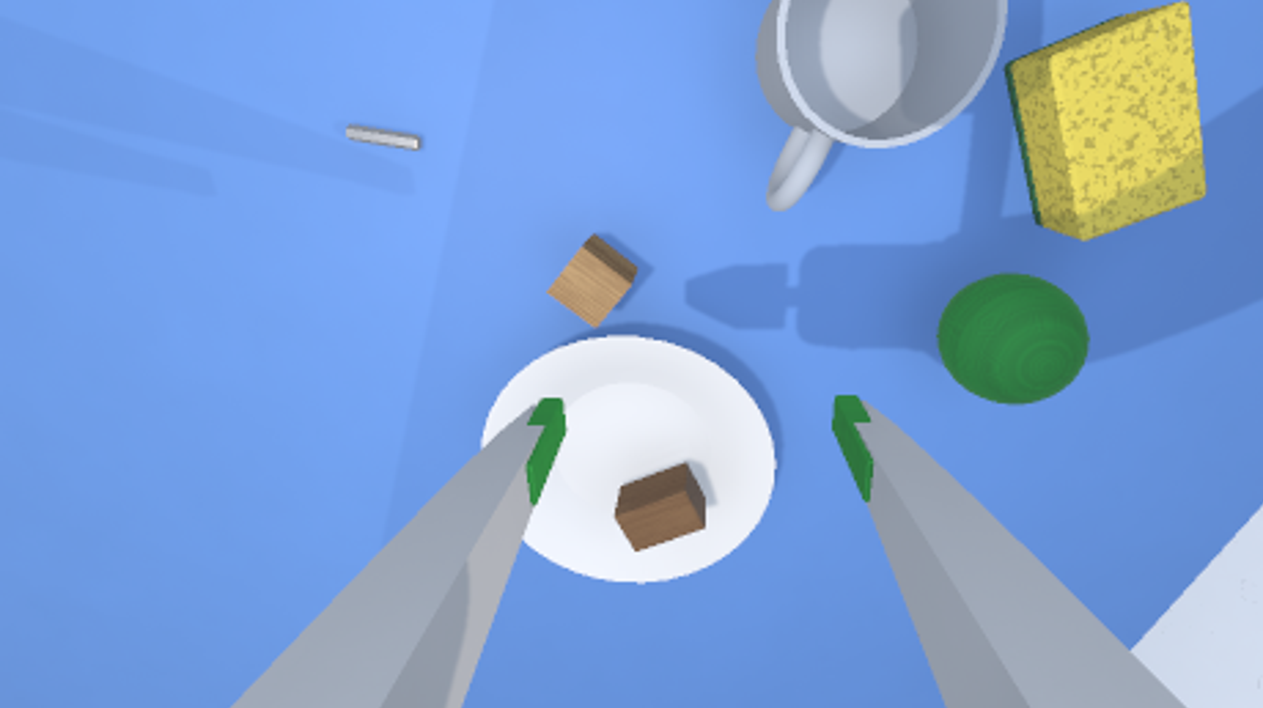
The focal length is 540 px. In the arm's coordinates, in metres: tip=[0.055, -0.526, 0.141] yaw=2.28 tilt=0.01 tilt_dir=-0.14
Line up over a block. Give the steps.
Block: pixel (594, 281)
Going straight down, the gripper lands at: (699, 284)
Gap right in the image ≈ -0.053 m
Gap up in the image ≈ 0.012 m
Image right, in the arm's axes = (cos(yaw), sin(yaw)) = (cos(2.28), sin(2.28)) = (-0.651, 0.759)
Image up, in the arm's axes = (-sin(yaw), cos(yaw)) = (-0.759, -0.651)
Move = gap right · image right + gap up · image up = -0.053 · (-0.651, 0.759) + 0.012 · (-0.759, -0.651) = (0.025, -0.048) m
New position = tip + move = (0.055, -0.526) + (0.025, -0.048) = (0.080, -0.574) m
Distance to move = √(0.025² + (-0.048)²) = 0.054 m
Lined up before the move (within 0.02 m)? 0.054 ≥ 0.02, so no
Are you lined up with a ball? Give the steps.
Ball: pixel (1014, 338)
Going straight down, the gripper lands at: (699, 284)
Gap right in the image ≈ 0.143 m
Gap up in the image ≈ -0.008 m
Image right, in the arm's axes = (cos(yaw), sin(yaw)) = (cos(2.28), sin(2.28)) = (-0.651, 0.759)
Image up, in the arm's axes = (-sin(yaw), cos(yaw)) = (-0.759, -0.651)
Move = gap right · image right + gap up · image up = 0.143 · (-0.651, 0.759) + (-0.008) · (-0.759, -0.651) = (-0.087, 0.114) m
New position = tip + move = (0.055, -0.526) + (-0.087, 0.114) = (-0.032, -0.412) m
Distance to move = √((-0.087)² + 0.114²) = 0.143 m
Lined up (within 0.02 m)? 0.143 ≥ 0.02, so no
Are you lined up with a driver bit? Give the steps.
Driver bit: pixel (383, 138)
Going straight down, the gripper lands at: (699, 284)
Gap right in the image ≈ -0.159 m
Gap up in the image ≈ 0.081 m
Image right, in the arm's axes = (cos(yaw), sin(yaw)) = (cos(2.28), sin(2.28)) = (-0.651, 0.759)
Image up, in the arm's axes = (-sin(yaw), cos(yaw)) = (-0.759, -0.651)
Move = gap right · image right + gap up · image up = -0.159 · (-0.651, 0.759) + 0.081 · (-0.759, -0.651) = (0.042, -0.173) m
New position = tip + move = (0.055, -0.526) + (0.042, -0.173) = (0.097, -0.699) m
Distance to move = √(0.042² + (-0.173)²) = 0.178 m
Lined up (within 0.02 m)? 0.178 ≥ 0.02, so no
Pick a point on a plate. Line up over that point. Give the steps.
Plate: pixel (638, 437)
Going straight down, the gripper lands at: (699, 284)
Gap right in the image ≈ -0.039 m
Gap up in the image ≈ -0.098 m
Image right, in the arm's axes = (cos(yaw), sin(yaw)) = (cos(2.28), sin(2.28)) = (-0.651, 0.759)
Image up, in the arm's axes = (-sin(yaw), cos(yaw)) = (-0.759, -0.651)
Move = gap right · image right + gap up · image up = -0.039 · (-0.651, 0.759) + (-0.098) · (-0.759, -0.651) = (0.100, 0.034) m
New position = tip + move = (0.055, -0.526) + (0.100, 0.034) = (0.155, -0.492) m
Distance to move = √(0.100² + 0.034²) = 0.106 m
Lined up before the move (within 0.02 m)? 0.106 ≥ 0.02, so no
